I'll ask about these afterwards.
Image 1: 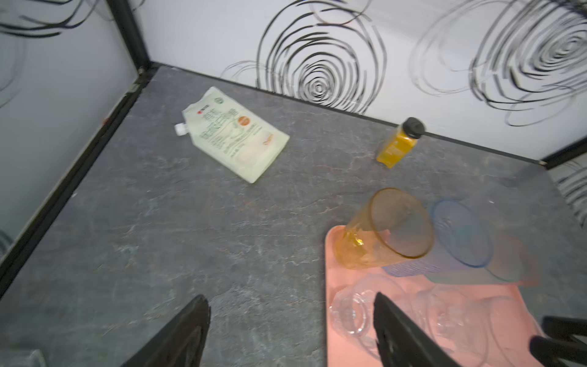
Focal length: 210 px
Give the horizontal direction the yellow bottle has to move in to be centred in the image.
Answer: left
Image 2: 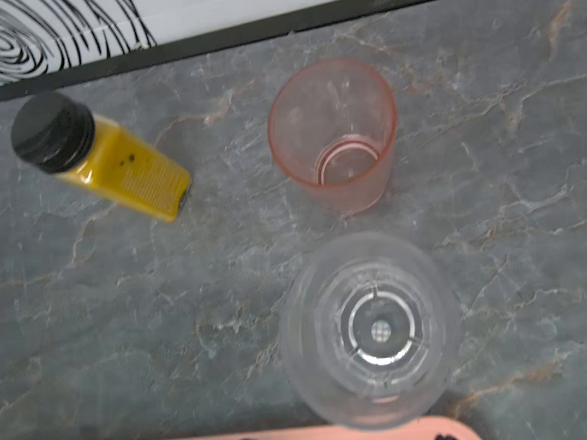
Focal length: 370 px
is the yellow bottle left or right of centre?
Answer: left
